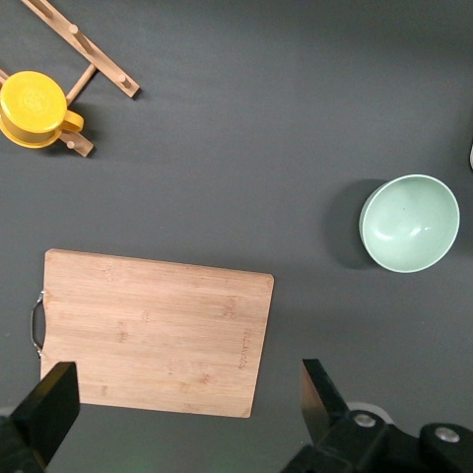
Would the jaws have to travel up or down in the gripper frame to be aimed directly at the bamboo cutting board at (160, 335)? down
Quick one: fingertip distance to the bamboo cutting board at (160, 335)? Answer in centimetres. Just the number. 42.4
